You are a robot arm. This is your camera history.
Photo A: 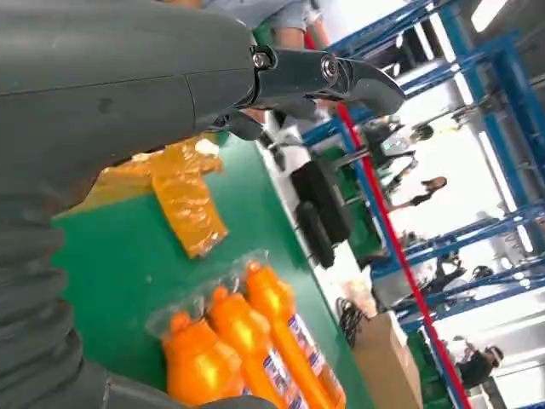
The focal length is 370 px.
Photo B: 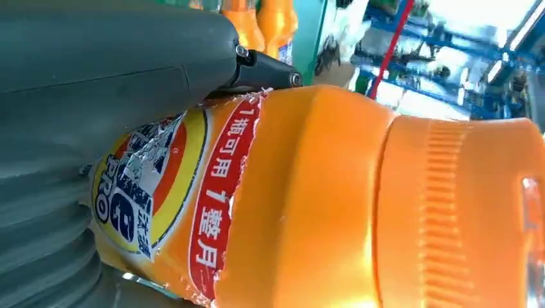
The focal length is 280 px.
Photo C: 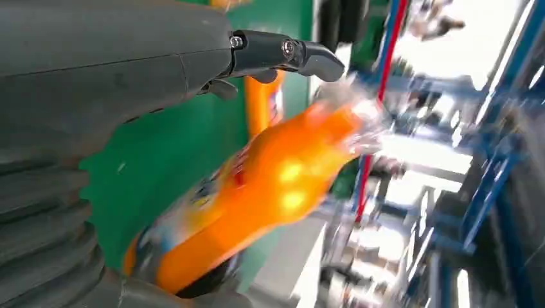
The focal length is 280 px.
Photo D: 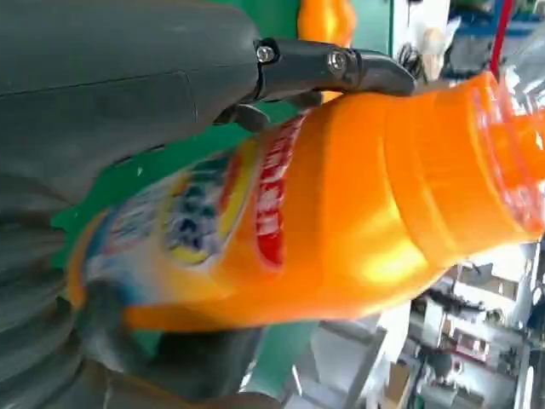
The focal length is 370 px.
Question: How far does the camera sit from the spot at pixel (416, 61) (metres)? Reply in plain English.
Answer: About 0.896 m.

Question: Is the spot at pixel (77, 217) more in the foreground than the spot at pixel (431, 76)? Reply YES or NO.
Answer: YES

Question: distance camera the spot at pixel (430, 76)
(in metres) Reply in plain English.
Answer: 0.996 m, roughly.

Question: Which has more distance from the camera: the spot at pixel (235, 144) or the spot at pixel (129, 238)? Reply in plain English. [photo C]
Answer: Looks like the spot at pixel (235, 144).

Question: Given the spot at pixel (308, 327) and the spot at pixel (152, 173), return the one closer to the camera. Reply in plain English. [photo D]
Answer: That's the spot at pixel (152, 173).

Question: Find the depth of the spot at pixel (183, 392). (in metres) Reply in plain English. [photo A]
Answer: About 0.351 m from the camera.

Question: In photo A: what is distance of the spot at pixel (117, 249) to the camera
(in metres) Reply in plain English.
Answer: 0.388 m from the camera.

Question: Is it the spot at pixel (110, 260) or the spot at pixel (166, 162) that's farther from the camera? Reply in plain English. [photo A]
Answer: I'd go with the spot at pixel (166, 162).

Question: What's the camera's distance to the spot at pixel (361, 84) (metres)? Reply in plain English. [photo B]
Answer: That's 2.748 m.

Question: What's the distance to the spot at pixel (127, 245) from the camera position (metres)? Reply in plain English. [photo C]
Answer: I'd estimate 0.372 m.

